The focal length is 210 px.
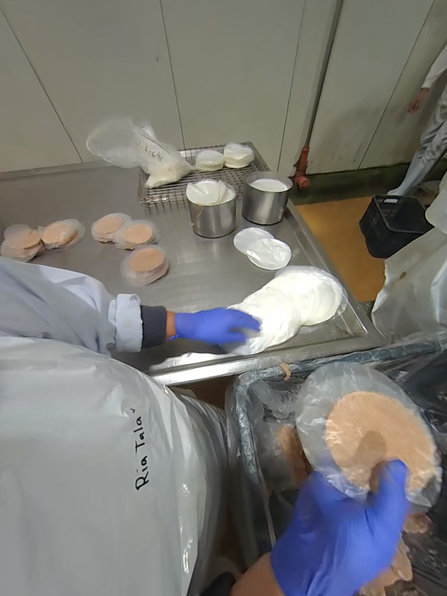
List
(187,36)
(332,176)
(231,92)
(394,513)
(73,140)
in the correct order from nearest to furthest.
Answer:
(394,513) < (187,36) < (231,92) < (73,140) < (332,176)

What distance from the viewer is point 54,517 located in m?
0.105

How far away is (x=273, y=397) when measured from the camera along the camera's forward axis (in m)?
0.405

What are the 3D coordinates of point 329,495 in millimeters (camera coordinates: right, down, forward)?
(102, 190, 198)

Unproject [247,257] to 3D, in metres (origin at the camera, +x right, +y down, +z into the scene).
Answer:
(0.069, -0.117, 0.594)

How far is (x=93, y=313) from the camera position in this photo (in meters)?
0.297

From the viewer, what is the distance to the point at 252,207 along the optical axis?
668 millimetres

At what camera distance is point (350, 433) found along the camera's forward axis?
0.216 metres

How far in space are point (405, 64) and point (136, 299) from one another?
2871 millimetres

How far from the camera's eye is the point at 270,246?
0.613 metres

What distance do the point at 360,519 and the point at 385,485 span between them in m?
0.033

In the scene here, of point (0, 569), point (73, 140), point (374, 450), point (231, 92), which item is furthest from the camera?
point (73, 140)

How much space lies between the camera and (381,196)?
1.890 metres

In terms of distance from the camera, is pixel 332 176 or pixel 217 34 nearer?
pixel 217 34

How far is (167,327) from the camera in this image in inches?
14.53

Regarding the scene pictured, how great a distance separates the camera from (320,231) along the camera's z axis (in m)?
2.128

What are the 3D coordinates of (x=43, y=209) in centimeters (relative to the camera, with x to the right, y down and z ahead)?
(-92.2, -45.3, 105.2)

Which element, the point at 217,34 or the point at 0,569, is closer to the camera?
the point at 0,569

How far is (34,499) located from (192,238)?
630mm

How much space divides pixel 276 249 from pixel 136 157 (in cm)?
68.7

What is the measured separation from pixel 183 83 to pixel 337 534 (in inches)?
35.10

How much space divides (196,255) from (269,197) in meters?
0.290

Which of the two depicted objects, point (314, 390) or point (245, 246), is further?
point (245, 246)
